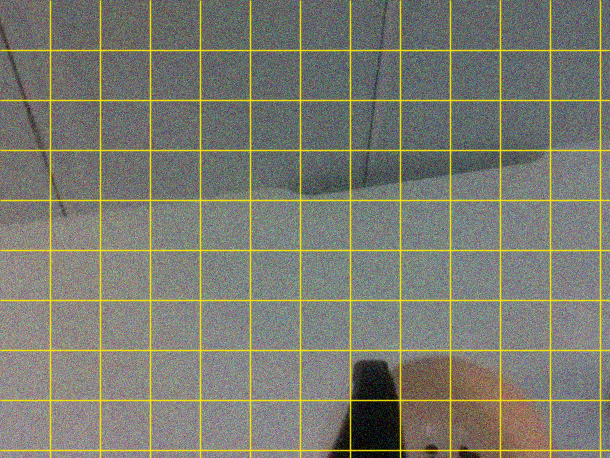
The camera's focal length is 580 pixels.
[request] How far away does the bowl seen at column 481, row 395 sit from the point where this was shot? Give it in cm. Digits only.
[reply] 50.6
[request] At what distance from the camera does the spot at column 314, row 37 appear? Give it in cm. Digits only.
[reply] 65.0
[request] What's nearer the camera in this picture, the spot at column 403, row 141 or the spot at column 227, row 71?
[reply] spot at column 227, row 71
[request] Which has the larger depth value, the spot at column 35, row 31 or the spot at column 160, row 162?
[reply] spot at column 160, row 162
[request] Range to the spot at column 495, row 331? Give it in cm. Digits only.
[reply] 61.6
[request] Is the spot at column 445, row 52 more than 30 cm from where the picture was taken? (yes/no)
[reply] Yes.
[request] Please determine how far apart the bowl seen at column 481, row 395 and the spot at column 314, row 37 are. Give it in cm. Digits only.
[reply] 41.1
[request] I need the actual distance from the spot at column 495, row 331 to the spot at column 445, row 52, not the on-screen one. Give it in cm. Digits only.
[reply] 33.9
